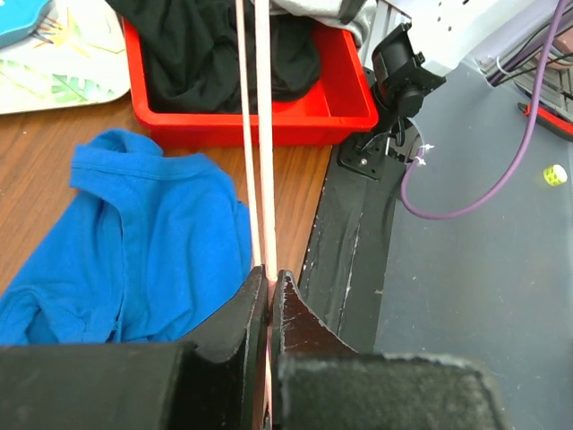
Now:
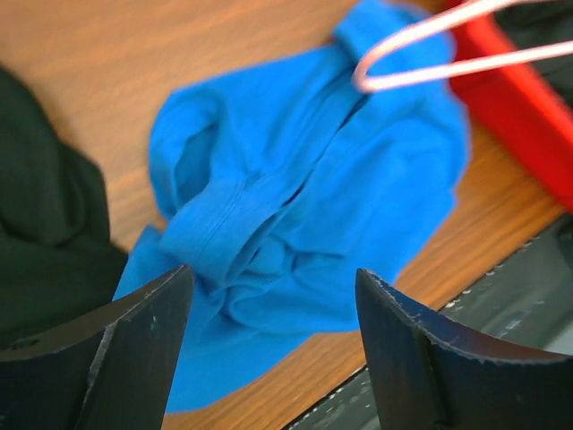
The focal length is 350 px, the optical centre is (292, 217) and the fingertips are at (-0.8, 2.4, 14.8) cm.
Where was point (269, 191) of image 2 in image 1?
[103, 317]
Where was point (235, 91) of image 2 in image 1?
[37, 274]
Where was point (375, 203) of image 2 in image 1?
[184, 260]
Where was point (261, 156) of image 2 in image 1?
[88, 298]
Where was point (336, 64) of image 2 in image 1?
[90, 203]
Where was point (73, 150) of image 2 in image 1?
out of view
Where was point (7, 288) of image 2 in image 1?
out of view
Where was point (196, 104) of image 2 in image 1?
[14, 306]
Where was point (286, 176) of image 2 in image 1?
[112, 295]
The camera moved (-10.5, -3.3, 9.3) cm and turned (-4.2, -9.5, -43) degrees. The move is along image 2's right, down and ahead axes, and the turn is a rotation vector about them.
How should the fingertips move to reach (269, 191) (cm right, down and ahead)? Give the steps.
Same point in image 1: (103, 317)
Lens distortion: small
With the camera's turn undone = (103, 317) rotated by (4.2, 9.5, 43) degrees = (162, 163)
Parallax in x = 162 − 269 = -107 px
Pixels from centre = 162 − 292 = -130 px
Depth = (focal length × move right − pixels from centre × move ahead) ÷ parallax = (350 × (-10.5) − (-130) × 9.3) ÷ (-107) = (-3675 − (-1209)) ÷ (-107) = -2466 ÷ (-107) = 23.0 cm
Right of the camera = (x − centre x) × depth ÷ focal length = (269 − 292) × 23.0 ÷ 350 = -1.5 cm
Down from the camera = (y − centre y) × depth ÷ focal length = (191 − 217) × 23.0 ÷ 350 = -1.7 cm
From the fingertips = (right, down, depth) − fingertips = (-1.5, -1.7, 23.0) − (-0.8, 2.4, 14.8) = (-0.7, -4.1, 8.2) cm
Is that point where the fingertips would close? no
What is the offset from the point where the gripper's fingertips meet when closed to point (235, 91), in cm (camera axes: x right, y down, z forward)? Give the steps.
Same point in image 1: (37, 274)
Lens distortion: small
With the camera's turn undone = (37, 274) rotated by (4.2, 9.5, 43) degrees = (146, 93)
Parallax in x = 146 − 235 = -89 px
Pixels from centre = 146 − 292 = -146 px
Depth = (focal length × move right − pixels from centre × move ahead) ÷ parallax = (350 × (-10.5) − (-146) × 9.3) ÷ (-89) = (-3675 − (-1357.8)) ÷ (-89) = -2317.2 ÷ (-89) = 26.0 cm
Right of the camera = (x − centre x) × depth ÷ focal length = (235 − 292) × 26.0 ÷ 350 = -4.2 cm
Down from the camera = (y − centre y) × depth ÷ focal length = (91 − 217) × 26.0 ÷ 350 = -9.4 cm
From the fingertips = (right, down, depth) − fingertips = (-4.2, -9.4, 26.0) − (-0.8, 2.4, 14.8) = (-3.4, -11.8, 11.2) cm
Is that point where the fingertips would close? no
